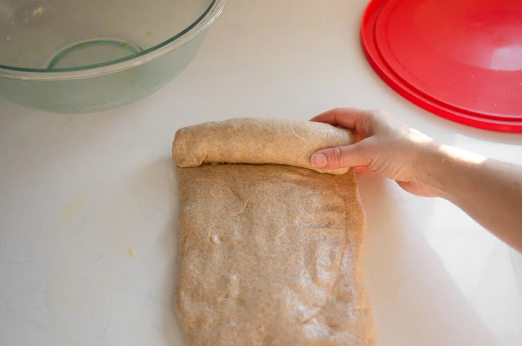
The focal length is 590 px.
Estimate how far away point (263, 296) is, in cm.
57.2
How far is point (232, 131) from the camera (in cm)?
66.7
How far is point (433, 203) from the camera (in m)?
0.68
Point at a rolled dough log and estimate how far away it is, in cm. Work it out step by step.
Pixel: (257, 143)
Edge pixels: (172, 146), (352, 139)
Size in pixels = sqrt((352 - 172)^2 + (146 - 139)^2) = 180 px
Physical size: about 20.5 cm
Depth = focal length * physical size / size in pixels = 590 * 20.5 / 180 = 67.2 cm
